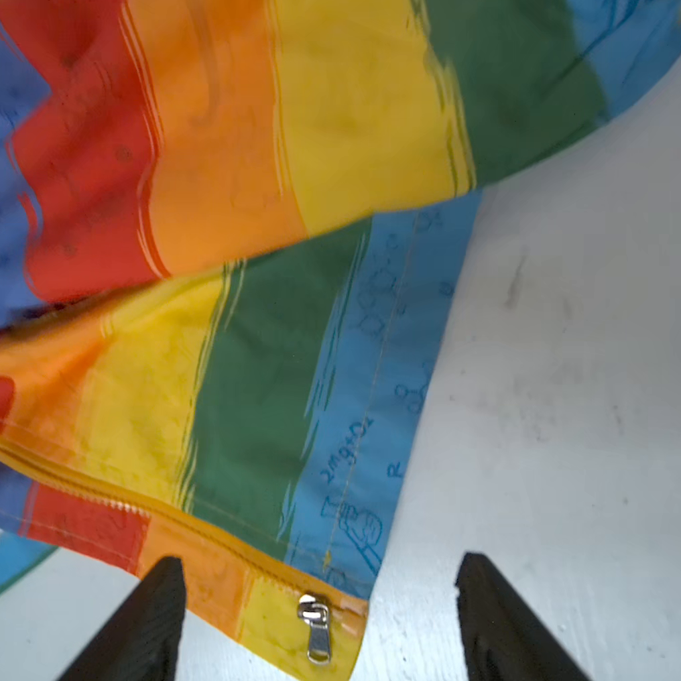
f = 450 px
Tell me the sideways distance I'd have to cover to line up with the orange zipper at [92, 490]. Report lengths in centimetres.
Answer:
10.4 centimeters left
How far does the hand need to go straight ahead to be even with the orange zipper at [92, 490] (centimetres)?
Answer:
9.4 centimeters
